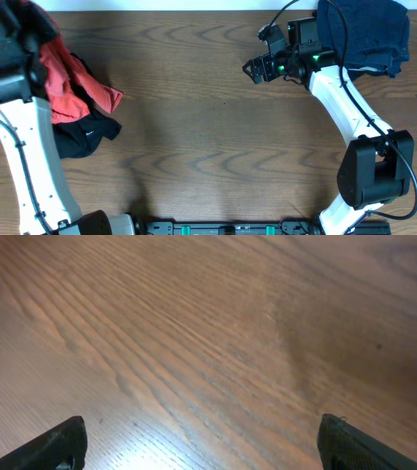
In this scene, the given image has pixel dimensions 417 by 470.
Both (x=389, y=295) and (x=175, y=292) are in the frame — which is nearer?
(x=389, y=295)

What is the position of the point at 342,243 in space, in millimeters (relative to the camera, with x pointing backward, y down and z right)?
(-255, -106, 131)

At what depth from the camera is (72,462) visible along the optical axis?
0.086 meters

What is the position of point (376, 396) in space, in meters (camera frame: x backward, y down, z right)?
(-0.222, 0.036, 0.138)

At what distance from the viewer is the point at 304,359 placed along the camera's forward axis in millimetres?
240

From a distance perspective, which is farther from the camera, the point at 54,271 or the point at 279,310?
the point at 54,271

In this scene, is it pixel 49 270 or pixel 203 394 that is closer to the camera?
pixel 203 394

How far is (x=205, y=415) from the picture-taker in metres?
0.248

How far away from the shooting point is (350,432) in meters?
0.080

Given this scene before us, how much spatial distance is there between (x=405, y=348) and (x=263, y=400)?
126 millimetres

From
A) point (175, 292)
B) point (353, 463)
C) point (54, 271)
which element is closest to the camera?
point (353, 463)

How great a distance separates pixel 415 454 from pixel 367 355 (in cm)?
8.1

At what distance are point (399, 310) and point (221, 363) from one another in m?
0.163

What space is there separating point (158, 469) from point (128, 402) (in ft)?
0.230

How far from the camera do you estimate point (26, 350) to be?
0.309 meters

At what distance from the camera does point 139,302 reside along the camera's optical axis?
290 millimetres

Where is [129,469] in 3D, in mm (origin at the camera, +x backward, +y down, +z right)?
(-252, 111, -75)

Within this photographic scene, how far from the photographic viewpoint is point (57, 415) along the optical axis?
281 mm

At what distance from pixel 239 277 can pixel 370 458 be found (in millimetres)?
228

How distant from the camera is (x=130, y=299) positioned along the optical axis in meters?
0.293

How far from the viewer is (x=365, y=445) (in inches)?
2.86

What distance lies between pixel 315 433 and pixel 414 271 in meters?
0.169

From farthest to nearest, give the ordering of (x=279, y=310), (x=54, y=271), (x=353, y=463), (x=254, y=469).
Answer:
(x=54, y=271) → (x=279, y=310) → (x=254, y=469) → (x=353, y=463)
